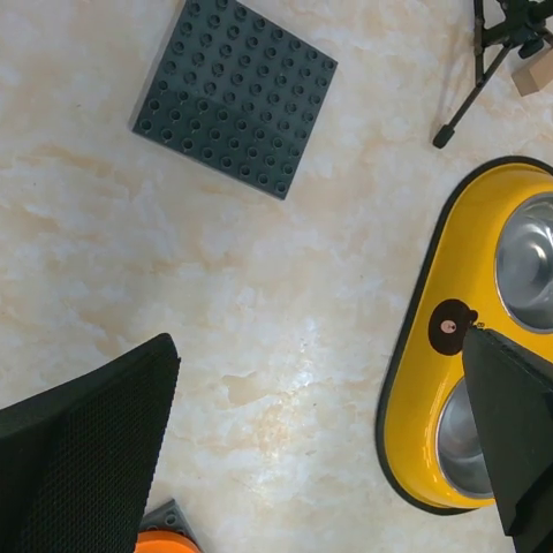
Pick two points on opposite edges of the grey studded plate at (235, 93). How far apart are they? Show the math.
Physical size ≈ 13.3 cm
Edge pixels: (157, 54), (314, 126)
Apparent size = √((314 - 157)² + (126 - 54)²) = 173 px
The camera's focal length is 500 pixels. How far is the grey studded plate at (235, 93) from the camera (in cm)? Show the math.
Distance from the camera = focal length · physical size / apparent size = 500 · 13.3 / 173 = 38.4 cm
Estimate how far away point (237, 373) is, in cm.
42.1
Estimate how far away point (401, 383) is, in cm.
46.9
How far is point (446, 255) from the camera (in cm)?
47.5
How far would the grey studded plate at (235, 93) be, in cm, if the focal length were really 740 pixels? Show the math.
Distance from the camera = focal length · physical size / apparent size = 740 · 13.3 / 173 = 56.9 cm
